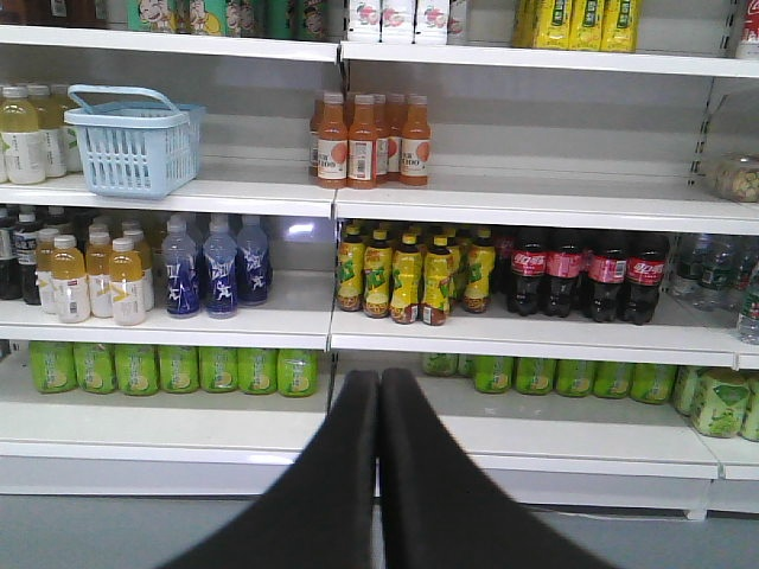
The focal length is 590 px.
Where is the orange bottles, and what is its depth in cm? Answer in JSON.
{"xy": [362, 140], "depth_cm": 123.5}
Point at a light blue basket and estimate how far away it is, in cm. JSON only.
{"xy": [126, 160], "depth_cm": 108.4}
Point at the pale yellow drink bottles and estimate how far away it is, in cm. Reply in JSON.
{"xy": [25, 130], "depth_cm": 113.3}
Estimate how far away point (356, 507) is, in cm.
7.1
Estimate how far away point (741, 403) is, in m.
1.358
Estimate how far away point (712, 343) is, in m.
1.314
